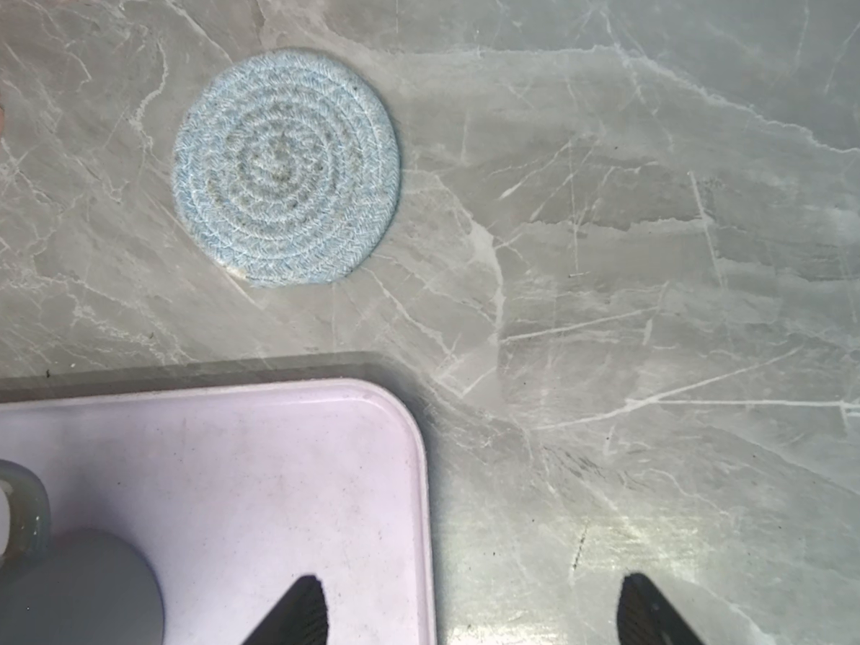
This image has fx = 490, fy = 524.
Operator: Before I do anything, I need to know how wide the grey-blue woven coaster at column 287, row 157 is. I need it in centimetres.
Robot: 10.6cm
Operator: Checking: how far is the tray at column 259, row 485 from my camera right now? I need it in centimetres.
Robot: 21.5cm
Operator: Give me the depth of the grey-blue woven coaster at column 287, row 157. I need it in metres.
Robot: 0.225m
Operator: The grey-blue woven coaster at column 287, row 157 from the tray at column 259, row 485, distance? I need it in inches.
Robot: 5.5in
